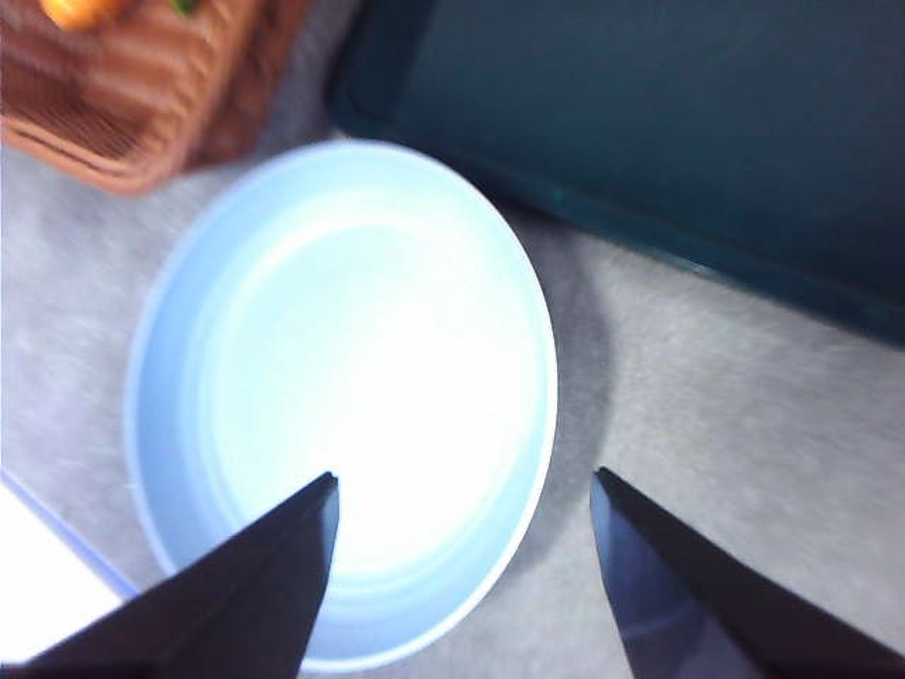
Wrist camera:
[request] If I wanted my jaws lined up with the plate at 347,321, how far would I slide sideways?
[reply] left: 51 mm
[request] Would you say the basket at 146,98 is less than 100 mm from the gripper's fingertips? Reply YES or NO.
[reply] NO
[request] How far forward, along the gripper's axis, is the plate at 347,321 from the tips of the jaws?
[reply] ~155 mm
